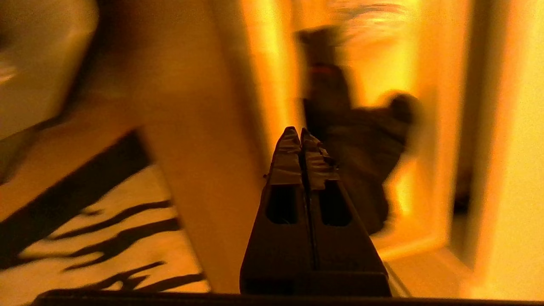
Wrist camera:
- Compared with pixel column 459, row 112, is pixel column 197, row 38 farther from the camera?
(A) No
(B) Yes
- B
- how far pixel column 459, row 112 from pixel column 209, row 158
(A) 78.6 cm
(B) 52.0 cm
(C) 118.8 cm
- B
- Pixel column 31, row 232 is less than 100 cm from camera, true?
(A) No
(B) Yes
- B
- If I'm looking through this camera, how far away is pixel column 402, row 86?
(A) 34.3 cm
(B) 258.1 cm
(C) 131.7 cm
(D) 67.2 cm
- A
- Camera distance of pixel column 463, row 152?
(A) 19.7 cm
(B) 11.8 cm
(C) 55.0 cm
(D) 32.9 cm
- D
